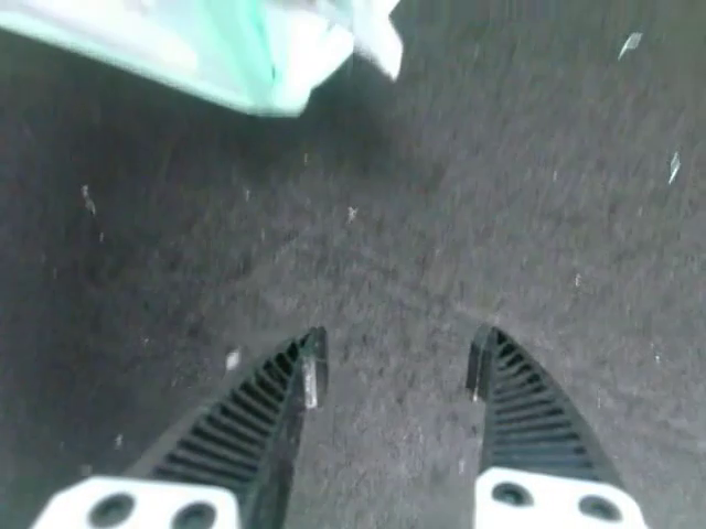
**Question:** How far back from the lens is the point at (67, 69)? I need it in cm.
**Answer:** About 18 centimetres.

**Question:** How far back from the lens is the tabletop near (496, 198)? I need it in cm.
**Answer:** About 19 centimetres.

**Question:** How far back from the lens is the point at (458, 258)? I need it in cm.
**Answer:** About 19 centimetres.

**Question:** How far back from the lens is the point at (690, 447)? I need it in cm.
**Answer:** About 20 centimetres.

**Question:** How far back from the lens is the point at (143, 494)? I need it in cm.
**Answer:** About 7 centimetres.

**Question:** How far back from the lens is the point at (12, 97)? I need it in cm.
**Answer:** About 18 centimetres.

